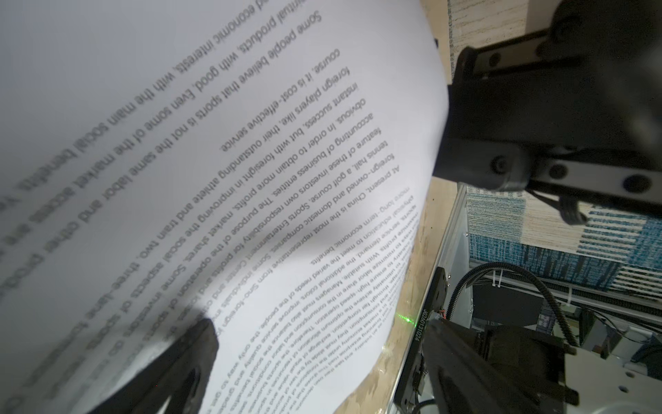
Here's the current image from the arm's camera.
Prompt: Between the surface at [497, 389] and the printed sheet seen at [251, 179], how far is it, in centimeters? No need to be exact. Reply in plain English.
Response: I get 10 centimeters.

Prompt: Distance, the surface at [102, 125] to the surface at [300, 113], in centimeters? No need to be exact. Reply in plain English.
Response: roughly 6 centimeters

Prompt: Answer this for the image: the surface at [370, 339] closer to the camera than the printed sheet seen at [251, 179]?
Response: nope

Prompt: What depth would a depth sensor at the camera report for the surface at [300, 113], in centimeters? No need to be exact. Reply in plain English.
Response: That's 9 centimeters.

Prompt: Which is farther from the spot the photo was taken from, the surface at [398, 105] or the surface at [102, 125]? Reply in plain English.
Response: Looks like the surface at [398, 105].

